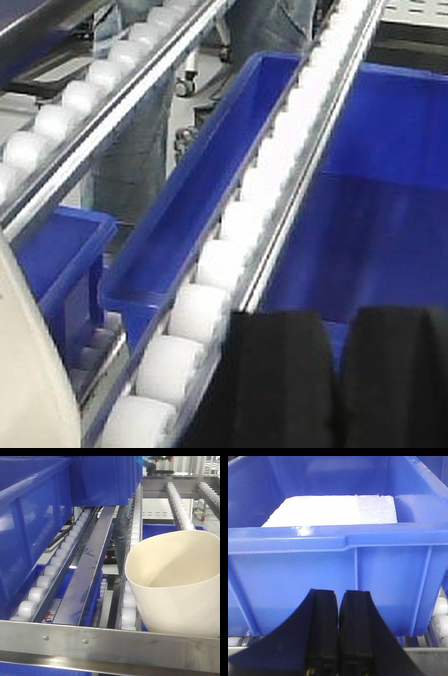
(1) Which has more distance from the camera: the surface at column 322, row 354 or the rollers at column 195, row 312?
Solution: the rollers at column 195, row 312
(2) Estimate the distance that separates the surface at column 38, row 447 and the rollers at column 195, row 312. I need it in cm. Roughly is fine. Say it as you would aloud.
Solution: twelve centimetres
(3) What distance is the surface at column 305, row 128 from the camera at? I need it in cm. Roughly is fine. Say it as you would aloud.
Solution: fifty-two centimetres
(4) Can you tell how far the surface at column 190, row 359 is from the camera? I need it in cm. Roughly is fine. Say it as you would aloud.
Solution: thirty-seven centimetres
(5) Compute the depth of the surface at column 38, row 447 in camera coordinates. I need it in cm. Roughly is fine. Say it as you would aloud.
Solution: thirty centimetres
